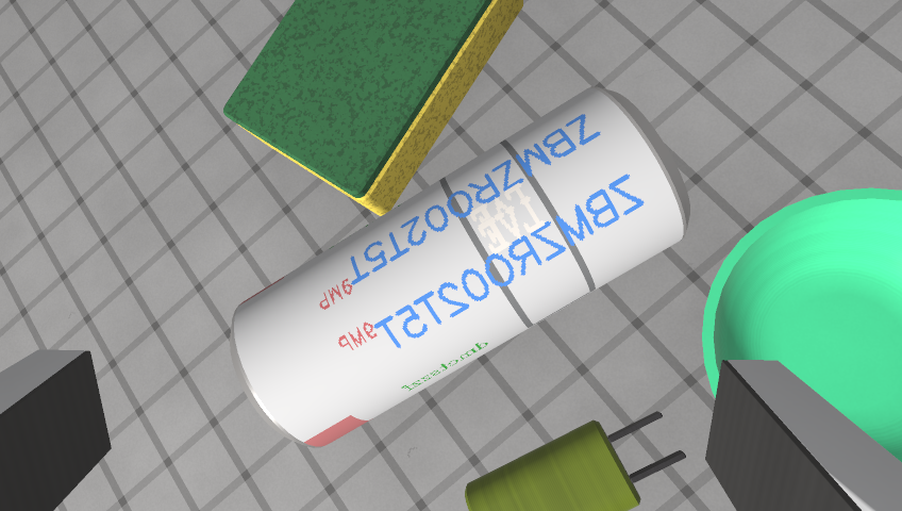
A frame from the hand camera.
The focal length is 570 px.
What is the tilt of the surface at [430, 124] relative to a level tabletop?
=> 90°
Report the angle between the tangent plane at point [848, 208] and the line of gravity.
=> 23°
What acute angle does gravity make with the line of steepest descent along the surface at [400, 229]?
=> 62°
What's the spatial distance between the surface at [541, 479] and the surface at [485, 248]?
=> 7cm
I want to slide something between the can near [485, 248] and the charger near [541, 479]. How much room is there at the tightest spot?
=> 3cm
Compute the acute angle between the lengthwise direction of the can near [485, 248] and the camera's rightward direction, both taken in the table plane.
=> 29°
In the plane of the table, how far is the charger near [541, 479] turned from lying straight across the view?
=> 27°
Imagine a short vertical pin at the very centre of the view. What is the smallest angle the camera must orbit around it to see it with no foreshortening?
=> 73°
